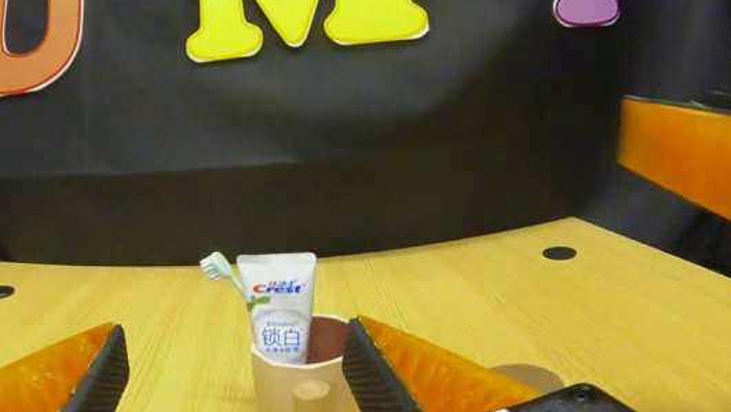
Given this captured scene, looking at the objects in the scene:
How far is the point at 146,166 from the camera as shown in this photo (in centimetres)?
50.7

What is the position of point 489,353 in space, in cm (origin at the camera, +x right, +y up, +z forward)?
(11.3, -14.3, 35.3)

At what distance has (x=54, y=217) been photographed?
50.4cm

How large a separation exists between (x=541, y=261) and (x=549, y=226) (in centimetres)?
14.0

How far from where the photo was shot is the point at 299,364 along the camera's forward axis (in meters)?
0.248

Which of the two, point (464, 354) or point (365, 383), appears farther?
point (464, 354)

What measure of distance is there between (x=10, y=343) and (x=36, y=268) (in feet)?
0.776

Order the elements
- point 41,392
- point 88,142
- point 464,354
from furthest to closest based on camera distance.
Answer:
point 88,142 → point 464,354 → point 41,392

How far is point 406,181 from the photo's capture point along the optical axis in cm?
58.2

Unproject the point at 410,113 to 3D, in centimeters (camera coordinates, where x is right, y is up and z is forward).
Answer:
(6.1, 13.0, 55.2)

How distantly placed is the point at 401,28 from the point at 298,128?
201 millimetres

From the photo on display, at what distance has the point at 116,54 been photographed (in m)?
0.474

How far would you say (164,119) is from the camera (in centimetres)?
49.9

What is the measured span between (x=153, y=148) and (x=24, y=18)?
0.319m

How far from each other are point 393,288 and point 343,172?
17.6 centimetres

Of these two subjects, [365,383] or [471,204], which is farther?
[471,204]

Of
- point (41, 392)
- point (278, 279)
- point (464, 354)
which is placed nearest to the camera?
point (41, 392)

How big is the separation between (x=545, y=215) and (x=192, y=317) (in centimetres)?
53.8

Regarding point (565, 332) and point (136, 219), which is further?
point (136, 219)

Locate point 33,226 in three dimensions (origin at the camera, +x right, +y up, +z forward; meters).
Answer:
(-0.467, -0.050, 0.502)

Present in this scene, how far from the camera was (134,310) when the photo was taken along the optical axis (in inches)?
16.39

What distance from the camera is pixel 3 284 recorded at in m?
0.427

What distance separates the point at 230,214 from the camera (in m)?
0.547
